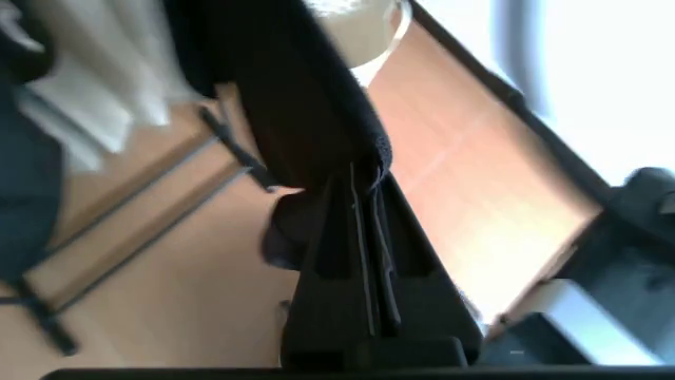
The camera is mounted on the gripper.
**Question:** Next: the point at (189,206) or the point at (515,106), which is closer to the camera?
**Answer:** point at (189,206)

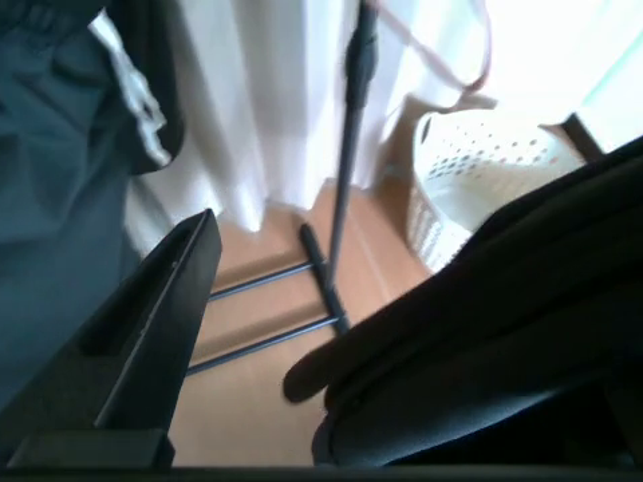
**Question:** Next: the point at (252,340) or the point at (320,194), which is closer to the camera?
**Answer:** point at (252,340)

